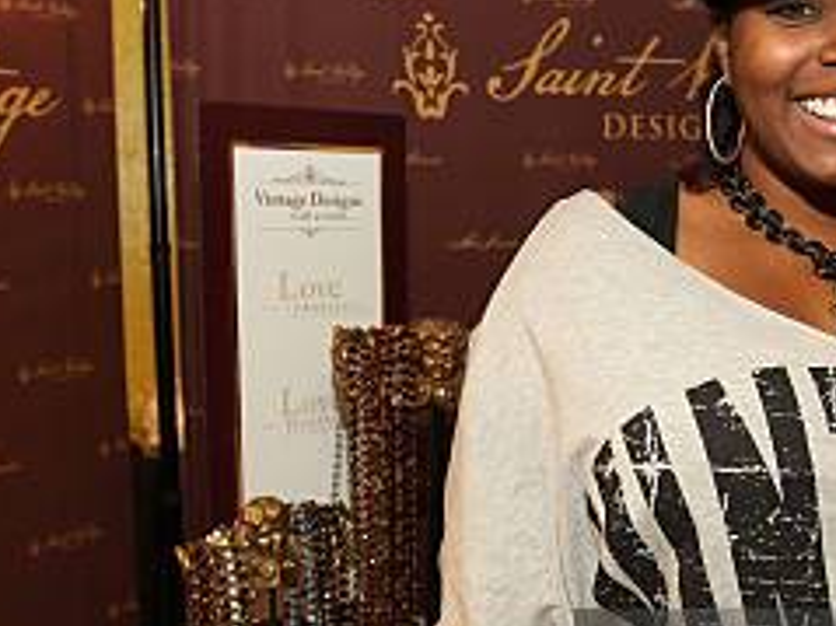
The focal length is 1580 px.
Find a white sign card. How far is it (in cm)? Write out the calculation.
Position in the image: (299, 302)
Endpoints: (281, 498), (313, 148)
Size in the image = √((313 - 281)² + (498 - 148)²) = 351 px
True size ≈ 47.1 cm
Distance = focal length × true size / size in the image = 1580 × 47.1 / 351 = 212.0 cm
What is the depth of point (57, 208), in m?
2.412
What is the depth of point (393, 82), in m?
2.328
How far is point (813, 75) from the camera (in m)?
1.172
